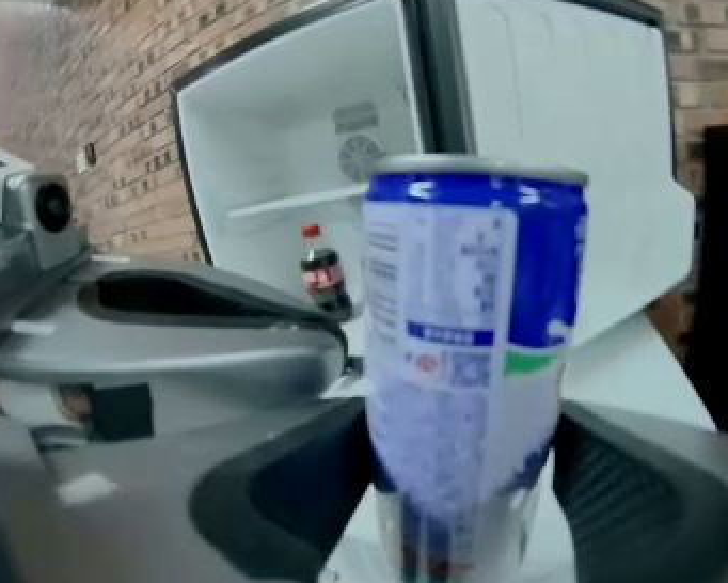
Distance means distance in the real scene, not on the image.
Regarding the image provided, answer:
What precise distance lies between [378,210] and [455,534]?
0.08 meters

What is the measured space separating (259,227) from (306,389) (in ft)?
1.74

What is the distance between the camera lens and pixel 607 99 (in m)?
0.26

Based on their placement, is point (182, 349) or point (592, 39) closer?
point (182, 349)

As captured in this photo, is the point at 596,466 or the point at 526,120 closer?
the point at 596,466

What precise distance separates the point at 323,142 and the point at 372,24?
0.933ft

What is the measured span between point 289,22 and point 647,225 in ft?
1.72

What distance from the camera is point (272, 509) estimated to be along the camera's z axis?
0.200 ft

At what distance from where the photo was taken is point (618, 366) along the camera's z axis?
32.0 centimetres

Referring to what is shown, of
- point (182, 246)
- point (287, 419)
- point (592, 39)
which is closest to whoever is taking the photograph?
point (287, 419)

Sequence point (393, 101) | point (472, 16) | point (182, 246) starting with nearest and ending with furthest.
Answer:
point (472, 16) → point (393, 101) → point (182, 246)

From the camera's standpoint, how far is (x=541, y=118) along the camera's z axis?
259 mm

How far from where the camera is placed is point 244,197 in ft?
1.81

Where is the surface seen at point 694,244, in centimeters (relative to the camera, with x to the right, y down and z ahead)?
(73.3, -8.6, 47.3)

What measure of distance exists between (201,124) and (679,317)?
109.2 cm

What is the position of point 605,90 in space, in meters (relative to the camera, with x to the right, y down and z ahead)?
(0.269, -0.235, 0.258)

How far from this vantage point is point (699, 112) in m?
0.35

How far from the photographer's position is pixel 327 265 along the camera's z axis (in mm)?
491

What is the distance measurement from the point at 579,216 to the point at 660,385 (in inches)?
14.97

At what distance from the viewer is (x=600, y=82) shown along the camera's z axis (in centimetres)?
25.4

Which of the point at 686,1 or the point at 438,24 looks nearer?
the point at 438,24

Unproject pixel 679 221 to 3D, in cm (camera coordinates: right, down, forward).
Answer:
(42.1, -8.7, 29.2)

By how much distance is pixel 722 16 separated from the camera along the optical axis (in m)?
0.23
